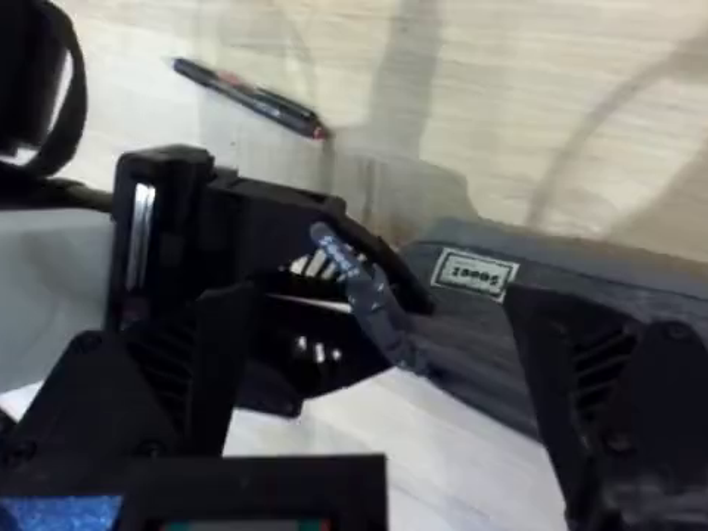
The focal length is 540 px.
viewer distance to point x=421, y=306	23.1 cm
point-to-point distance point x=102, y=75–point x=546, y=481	43.0 cm
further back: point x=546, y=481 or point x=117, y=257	point x=546, y=481
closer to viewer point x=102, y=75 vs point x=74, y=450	point x=74, y=450
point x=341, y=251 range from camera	19.9 cm
